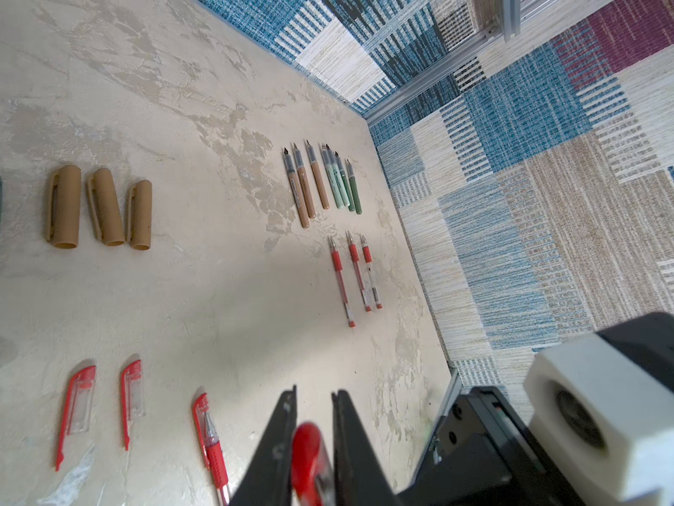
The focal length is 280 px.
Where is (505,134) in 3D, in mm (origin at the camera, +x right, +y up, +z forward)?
(410, 275, 727)

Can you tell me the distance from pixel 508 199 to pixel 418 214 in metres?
0.22

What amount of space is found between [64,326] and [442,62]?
0.91m

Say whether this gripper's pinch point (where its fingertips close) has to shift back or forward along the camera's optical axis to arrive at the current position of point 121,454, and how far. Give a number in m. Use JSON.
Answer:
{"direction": "forward", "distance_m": 0.086}

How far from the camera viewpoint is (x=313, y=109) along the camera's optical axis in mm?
571

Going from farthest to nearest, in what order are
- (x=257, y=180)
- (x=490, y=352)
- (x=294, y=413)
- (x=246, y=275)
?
(x=490, y=352)
(x=257, y=180)
(x=246, y=275)
(x=294, y=413)

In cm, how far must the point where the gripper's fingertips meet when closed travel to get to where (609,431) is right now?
8.3

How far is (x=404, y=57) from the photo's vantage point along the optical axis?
2.327 feet

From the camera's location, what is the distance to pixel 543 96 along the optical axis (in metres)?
0.68

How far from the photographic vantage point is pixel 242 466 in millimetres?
246

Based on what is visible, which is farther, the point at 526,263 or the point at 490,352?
the point at 490,352

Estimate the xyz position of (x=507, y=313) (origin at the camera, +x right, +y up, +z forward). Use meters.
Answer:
(0.424, -0.142, 0.754)

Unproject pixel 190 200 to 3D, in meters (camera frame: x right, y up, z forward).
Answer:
(-0.151, 0.051, 0.278)

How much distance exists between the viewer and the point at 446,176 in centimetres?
80.3

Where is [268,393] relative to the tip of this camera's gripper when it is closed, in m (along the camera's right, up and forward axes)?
(-0.063, -0.086, 0.194)

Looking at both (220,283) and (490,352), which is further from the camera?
(490,352)

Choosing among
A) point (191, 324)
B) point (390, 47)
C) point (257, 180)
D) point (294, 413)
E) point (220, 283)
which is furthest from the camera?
point (390, 47)

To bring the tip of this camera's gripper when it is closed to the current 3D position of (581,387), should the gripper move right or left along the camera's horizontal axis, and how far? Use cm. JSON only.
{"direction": "right", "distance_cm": 8.1}

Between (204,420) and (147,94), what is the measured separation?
294mm

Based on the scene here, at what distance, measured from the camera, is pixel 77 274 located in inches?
7.31

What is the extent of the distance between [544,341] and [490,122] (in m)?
0.52

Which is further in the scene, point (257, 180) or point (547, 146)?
point (547, 146)

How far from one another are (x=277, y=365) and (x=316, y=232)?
0.20 m

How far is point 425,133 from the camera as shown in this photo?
0.82 m

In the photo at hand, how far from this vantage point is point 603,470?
92mm

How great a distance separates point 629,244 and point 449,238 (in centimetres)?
34.1

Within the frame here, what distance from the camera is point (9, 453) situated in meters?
0.14
